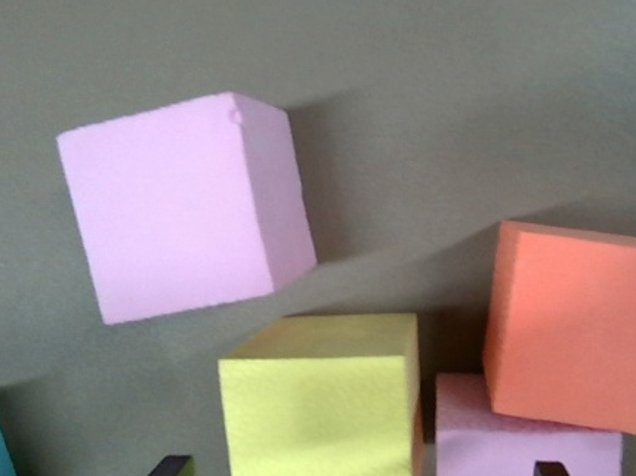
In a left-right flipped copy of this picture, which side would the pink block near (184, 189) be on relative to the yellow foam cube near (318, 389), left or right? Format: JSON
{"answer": "right"}
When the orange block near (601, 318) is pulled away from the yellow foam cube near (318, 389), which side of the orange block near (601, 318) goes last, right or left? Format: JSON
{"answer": "left"}
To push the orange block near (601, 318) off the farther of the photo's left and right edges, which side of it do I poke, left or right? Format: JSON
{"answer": "right"}
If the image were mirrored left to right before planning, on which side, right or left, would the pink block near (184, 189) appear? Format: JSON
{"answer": "right"}
